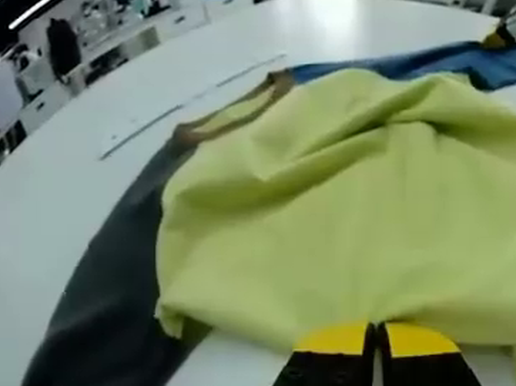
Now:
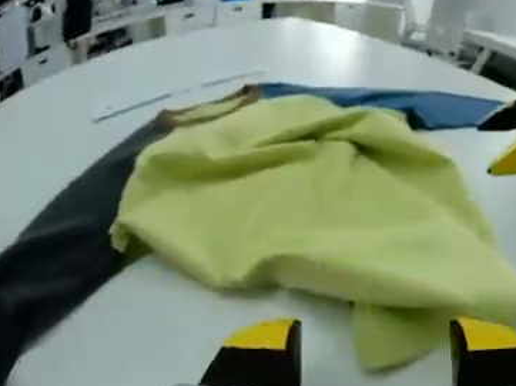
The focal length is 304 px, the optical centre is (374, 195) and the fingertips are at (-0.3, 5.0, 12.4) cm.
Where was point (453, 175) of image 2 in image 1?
out of view
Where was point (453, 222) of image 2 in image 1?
out of view
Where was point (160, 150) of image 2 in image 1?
[189, 180]
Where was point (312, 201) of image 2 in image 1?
[407, 210]
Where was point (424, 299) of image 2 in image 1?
out of view
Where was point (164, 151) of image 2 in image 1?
[195, 181]
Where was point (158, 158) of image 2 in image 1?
[190, 192]
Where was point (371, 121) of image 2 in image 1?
[440, 92]
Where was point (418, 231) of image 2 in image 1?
out of view
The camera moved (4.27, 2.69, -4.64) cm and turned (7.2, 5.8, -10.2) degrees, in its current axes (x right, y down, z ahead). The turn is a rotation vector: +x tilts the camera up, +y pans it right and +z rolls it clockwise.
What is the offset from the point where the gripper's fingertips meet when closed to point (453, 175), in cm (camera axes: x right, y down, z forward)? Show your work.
In image 1: out of view, so can't triangulate
Depth by eye ≈ 26.3 cm
Right of the camera ≈ 7.1 cm
Down from the camera ≈ -1.7 cm
Offset = (right, down, depth) - fingertips = (7.1, -1.7, 26.3) - (-0.3, 5.0, 12.4) = (7.4, -6.7, 13.9) cm
Between the fingers? no
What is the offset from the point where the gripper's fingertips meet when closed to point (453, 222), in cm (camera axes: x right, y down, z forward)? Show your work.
In image 1: out of view, so can't triangulate
Depth by eye ≈ 21.4 cm
Right of the camera ≈ 5.8 cm
Down from the camera ≈ 2.0 cm
Offset = (right, down, depth) - fingertips = (5.8, 2.0, 21.4) - (-0.3, 5.0, 12.4) = (6.1, -3.0, 9.0) cm
Between the fingers? no
